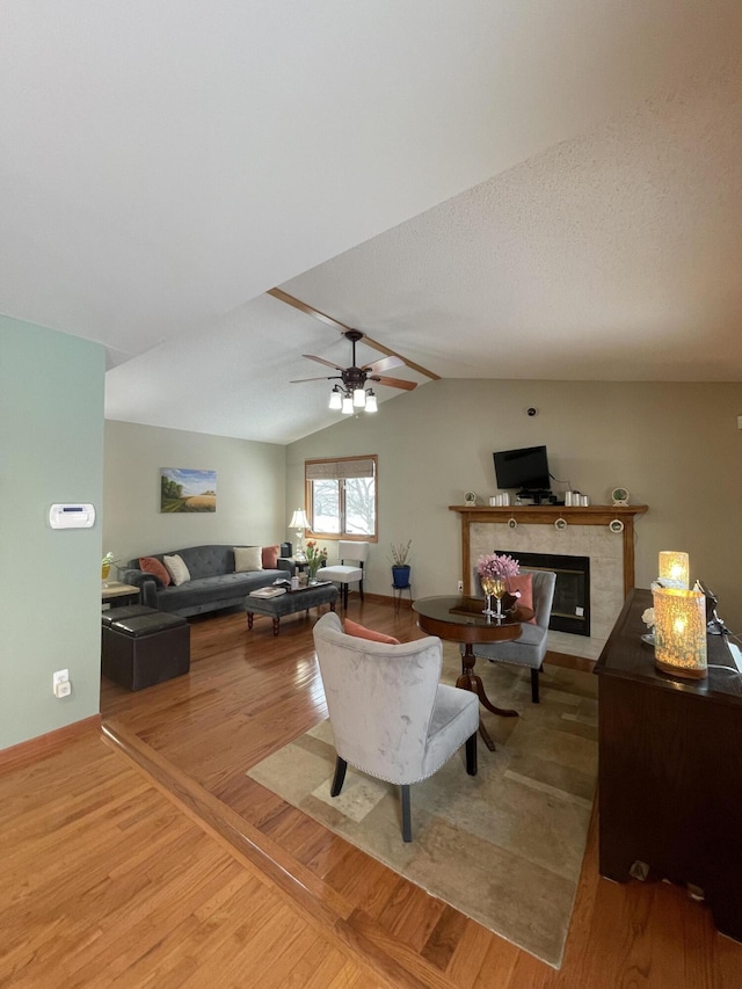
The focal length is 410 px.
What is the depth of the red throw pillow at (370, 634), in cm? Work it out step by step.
Edge pixels: (342, 622), (398, 644)
Real size ≈ 30.1 cm
Apparent size = √((398 - 342)² + (644 - 622)²) = 60 px
Distance = focal length · real size / apparent size = 410 · 30.1 / 60 = 205.7 cm
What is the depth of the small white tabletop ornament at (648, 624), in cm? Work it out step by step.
Edge pixels: (648, 607), (648, 645)
Real size ≈ 16.9 cm
Apparent size = 645 - 607 = 38 px
Distance = focal length · real size / apparent size = 410 · 16.9 / 38 = 182.3 cm
